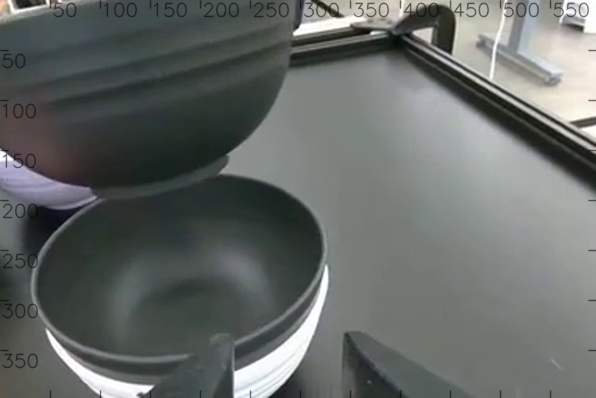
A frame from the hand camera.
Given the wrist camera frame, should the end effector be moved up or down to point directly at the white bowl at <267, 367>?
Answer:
Down.
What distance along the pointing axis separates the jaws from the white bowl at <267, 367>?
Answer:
Approximately 0.10 m.
